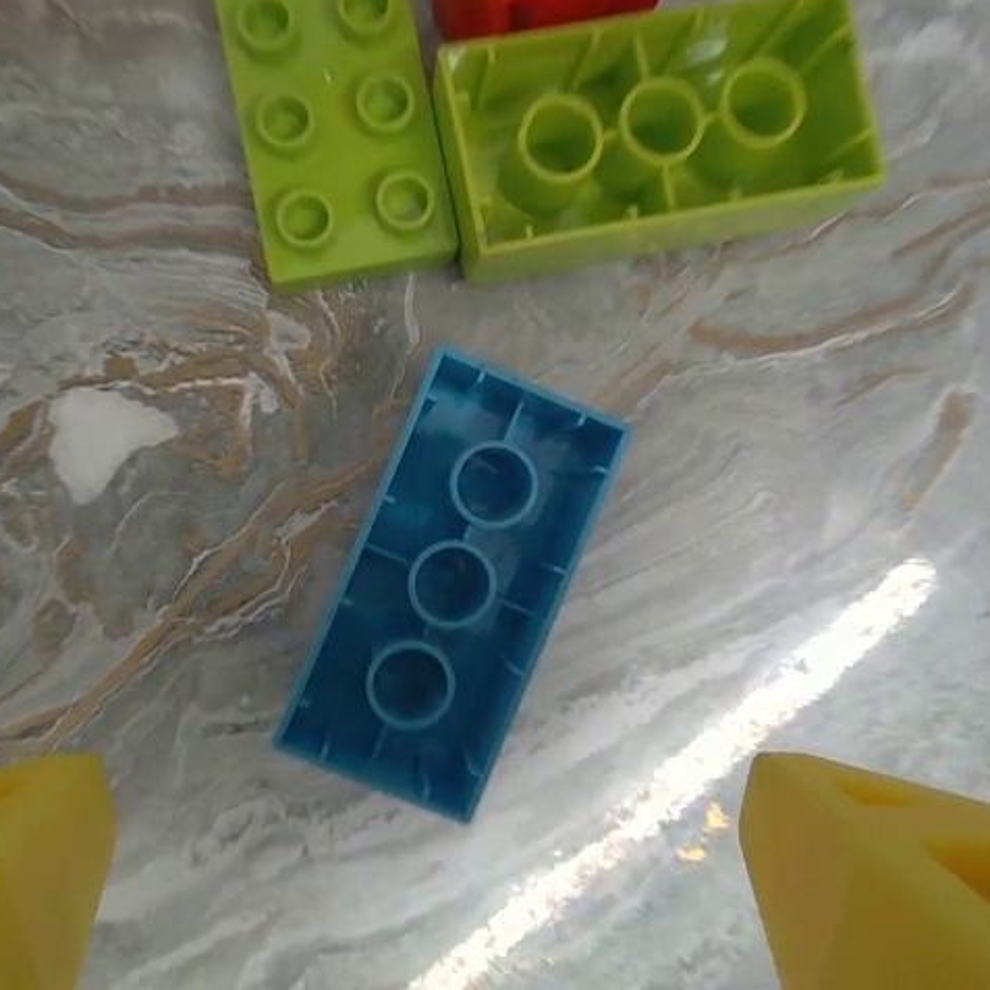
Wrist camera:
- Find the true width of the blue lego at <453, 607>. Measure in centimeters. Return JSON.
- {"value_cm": 3.1}
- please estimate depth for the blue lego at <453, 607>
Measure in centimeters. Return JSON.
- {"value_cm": 12.3}
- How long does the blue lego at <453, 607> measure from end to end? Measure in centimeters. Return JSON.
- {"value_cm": 6.3}
